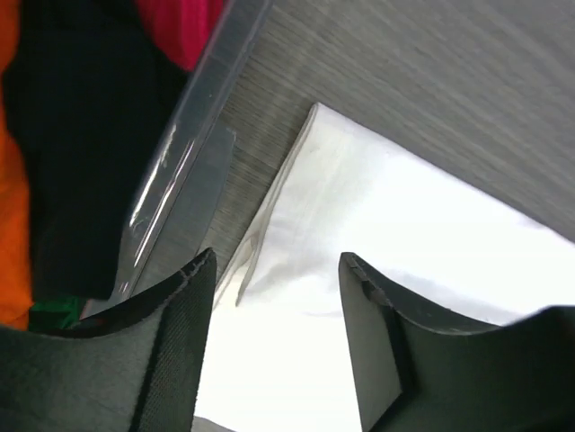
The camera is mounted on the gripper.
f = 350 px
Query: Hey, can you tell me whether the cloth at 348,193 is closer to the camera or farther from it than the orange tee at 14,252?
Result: Farther
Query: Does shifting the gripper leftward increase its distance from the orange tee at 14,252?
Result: No
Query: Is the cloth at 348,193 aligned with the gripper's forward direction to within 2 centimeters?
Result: No
